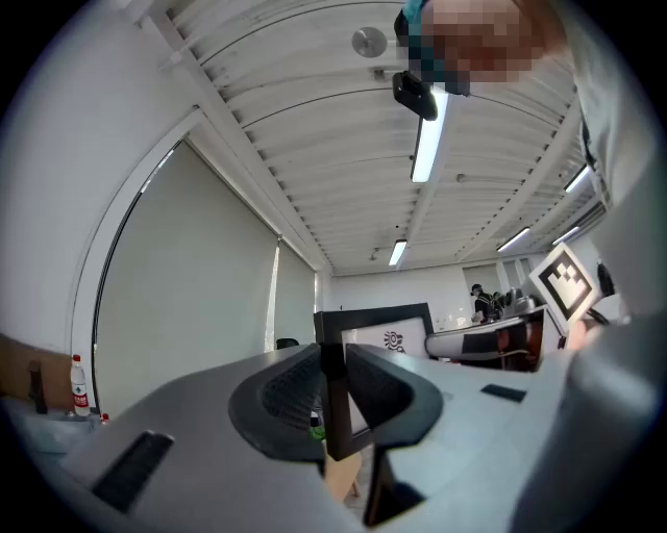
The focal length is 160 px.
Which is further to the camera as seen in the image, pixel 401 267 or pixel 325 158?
pixel 401 267

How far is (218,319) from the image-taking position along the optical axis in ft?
3.968

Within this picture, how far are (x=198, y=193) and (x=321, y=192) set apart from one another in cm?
149.4

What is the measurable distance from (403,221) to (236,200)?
8.850 feet

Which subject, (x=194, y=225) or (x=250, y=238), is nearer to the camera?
(x=194, y=225)

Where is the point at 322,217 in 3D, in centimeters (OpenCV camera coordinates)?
(-18.1, -85.1, 260.3)

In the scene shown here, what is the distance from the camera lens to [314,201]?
224.3 centimetres

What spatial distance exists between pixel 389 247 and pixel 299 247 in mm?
2166

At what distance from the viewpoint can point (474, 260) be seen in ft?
14.304

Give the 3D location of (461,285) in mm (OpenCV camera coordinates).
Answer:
(3995, 592, 4115)

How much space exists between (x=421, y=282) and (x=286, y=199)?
4346 millimetres

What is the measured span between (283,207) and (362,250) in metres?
2.269

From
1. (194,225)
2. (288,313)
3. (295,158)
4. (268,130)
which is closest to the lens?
(194,225)

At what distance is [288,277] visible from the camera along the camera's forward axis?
262.3 cm

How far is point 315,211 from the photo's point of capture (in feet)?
8.078

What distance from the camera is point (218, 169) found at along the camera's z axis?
3.924 ft

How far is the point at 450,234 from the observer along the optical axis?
316.5 cm

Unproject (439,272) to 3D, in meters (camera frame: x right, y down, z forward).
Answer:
(3.355, 0.170, 4.438)

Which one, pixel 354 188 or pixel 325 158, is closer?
pixel 325 158

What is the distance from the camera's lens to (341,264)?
4.766m

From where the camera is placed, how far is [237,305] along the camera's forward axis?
146.9cm

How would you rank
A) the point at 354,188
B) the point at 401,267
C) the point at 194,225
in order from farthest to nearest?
the point at 401,267 > the point at 354,188 > the point at 194,225

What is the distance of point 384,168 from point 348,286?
11.923 ft
